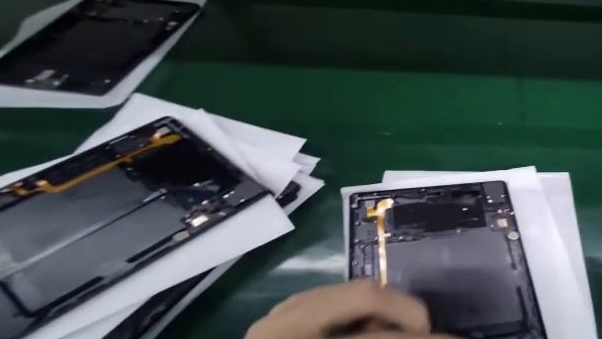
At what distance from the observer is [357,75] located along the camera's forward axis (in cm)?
50.0

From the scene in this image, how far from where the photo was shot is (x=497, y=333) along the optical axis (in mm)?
212

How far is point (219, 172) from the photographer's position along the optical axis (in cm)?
36.7

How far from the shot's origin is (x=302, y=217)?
0.383 metres

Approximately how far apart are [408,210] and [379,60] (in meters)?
0.845

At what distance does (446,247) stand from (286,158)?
19.1cm

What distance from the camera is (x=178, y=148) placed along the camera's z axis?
15.62 inches

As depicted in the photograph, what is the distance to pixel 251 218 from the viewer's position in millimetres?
328

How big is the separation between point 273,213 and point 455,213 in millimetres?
158

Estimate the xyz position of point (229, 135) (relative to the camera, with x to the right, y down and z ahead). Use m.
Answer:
(-0.059, -0.043, 0.391)

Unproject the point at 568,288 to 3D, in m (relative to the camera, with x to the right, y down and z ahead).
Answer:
(0.205, 0.138, 0.198)

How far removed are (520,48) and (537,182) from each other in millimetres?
811

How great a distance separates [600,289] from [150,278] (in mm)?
416

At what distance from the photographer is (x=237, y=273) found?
1.228 ft

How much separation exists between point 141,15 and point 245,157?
1.329ft

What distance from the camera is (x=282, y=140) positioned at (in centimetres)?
36.8

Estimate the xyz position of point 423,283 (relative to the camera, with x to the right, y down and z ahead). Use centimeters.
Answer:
(9.2, 13.1, 25.9)

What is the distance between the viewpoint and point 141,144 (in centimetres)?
41.4
